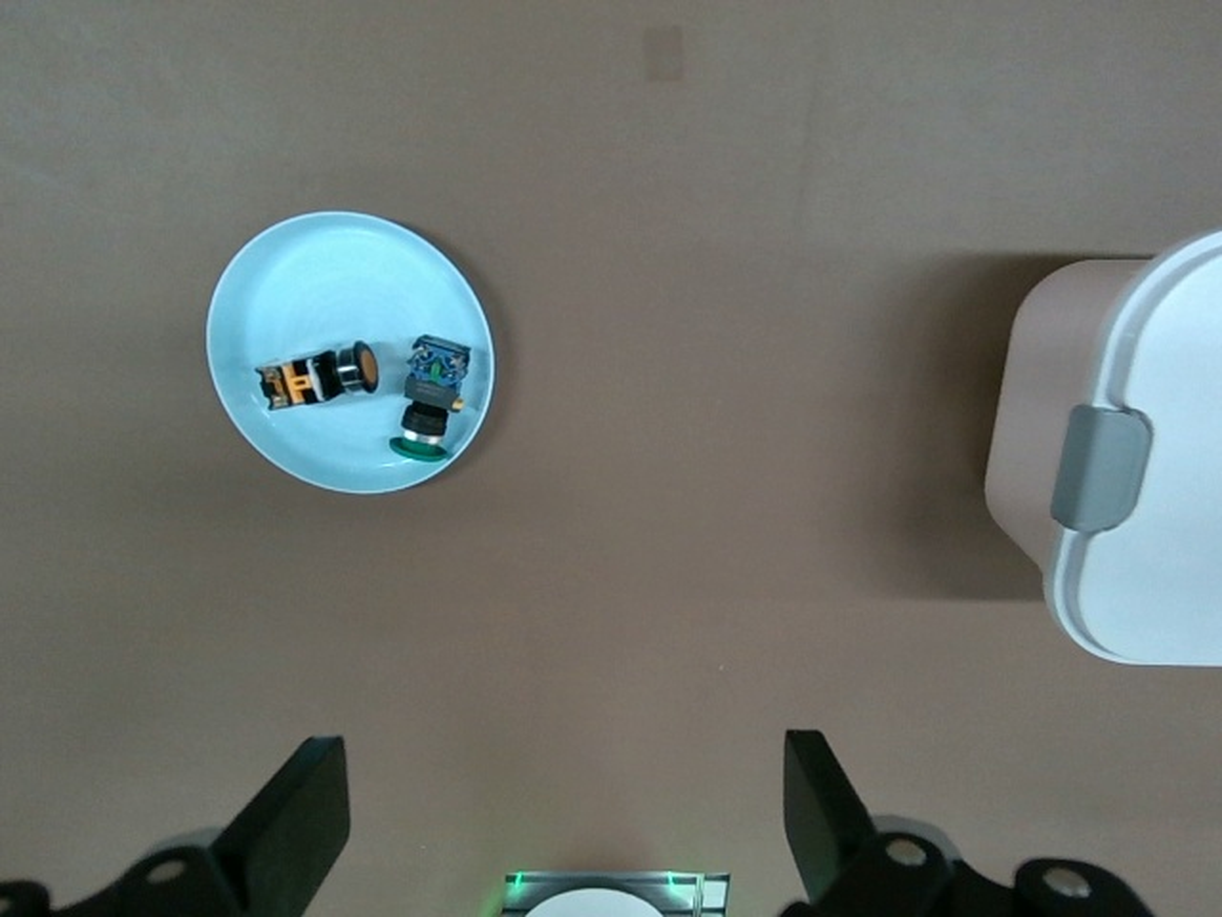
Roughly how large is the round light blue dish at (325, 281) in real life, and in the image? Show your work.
True span ≈ 18.4 cm
Edge pixels: (209, 352), (493, 352)
Apparent span = 493 − 209 = 284 px
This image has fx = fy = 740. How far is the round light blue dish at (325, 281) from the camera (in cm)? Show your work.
Distance = focal length × true span / apparent span = 740 × 18.4 / 284 = 47.9 cm
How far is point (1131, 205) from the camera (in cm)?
47.4
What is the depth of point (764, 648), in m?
0.575
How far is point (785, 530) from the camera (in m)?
0.543
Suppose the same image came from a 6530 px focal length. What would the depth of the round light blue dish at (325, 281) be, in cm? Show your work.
Distance = focal length × true span / apparent span = 6530 × 18.4 / 284 = 423.1 cm
